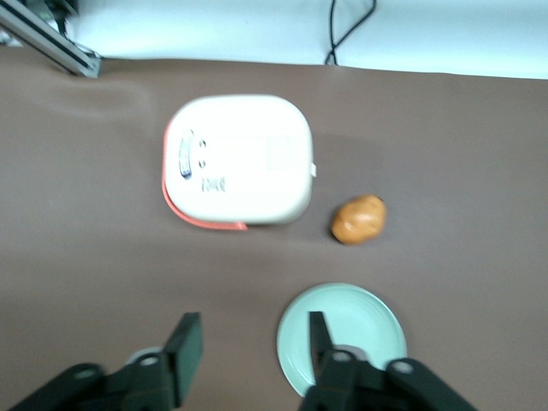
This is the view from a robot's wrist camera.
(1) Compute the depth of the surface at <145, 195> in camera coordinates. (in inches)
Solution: 24 in
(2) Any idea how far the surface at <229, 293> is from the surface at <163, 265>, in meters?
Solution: 0.13 m
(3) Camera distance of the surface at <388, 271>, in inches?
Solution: 22 in
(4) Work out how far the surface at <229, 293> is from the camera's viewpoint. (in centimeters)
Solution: 58 cm
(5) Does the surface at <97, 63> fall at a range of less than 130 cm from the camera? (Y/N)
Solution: Y
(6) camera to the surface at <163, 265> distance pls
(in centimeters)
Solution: 60 cm
